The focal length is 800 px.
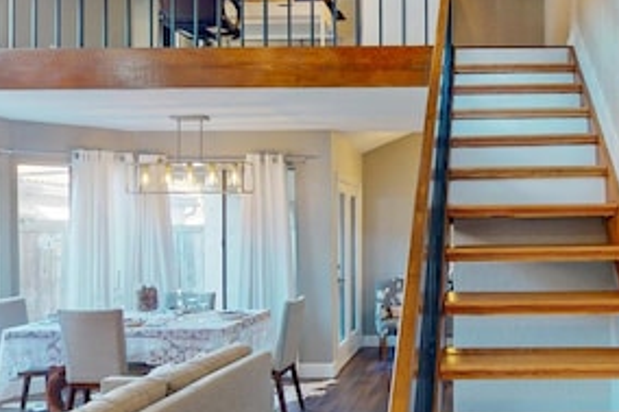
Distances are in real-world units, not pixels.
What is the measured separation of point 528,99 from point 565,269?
1.48 metres

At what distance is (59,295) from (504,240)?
479 centimetres

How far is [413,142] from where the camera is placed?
9.70 m

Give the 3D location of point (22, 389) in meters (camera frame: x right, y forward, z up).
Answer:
(-2.24, 6.13, -1.43)

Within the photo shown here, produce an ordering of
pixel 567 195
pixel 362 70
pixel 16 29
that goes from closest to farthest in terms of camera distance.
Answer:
pixel 567 195
pixel 362 70
pixel 16 29

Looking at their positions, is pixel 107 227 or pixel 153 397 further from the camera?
pixel 107 227

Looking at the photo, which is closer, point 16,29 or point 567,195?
point 567,195

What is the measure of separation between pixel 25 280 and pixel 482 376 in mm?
5248

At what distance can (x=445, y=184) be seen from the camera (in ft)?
9.90

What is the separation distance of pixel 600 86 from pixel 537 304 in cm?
183

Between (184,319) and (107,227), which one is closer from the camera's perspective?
(184,319)

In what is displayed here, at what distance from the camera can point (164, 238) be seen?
7354 mm

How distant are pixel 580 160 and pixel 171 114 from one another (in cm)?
328

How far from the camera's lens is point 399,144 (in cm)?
971

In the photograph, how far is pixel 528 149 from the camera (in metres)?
4.49

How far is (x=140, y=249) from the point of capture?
287 inches

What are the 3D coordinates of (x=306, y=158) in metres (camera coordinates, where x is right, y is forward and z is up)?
(-0.04, 7.59, 0.45)

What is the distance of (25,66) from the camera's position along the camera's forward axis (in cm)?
510

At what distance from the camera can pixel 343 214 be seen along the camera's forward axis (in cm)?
843

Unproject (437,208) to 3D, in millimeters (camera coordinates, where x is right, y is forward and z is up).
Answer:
(434, 2784, -9)

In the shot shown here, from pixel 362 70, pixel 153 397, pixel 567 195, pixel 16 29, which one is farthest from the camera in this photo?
pixel 16 29

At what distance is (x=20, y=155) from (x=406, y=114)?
333 centimetres

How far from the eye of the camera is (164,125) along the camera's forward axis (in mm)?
7250
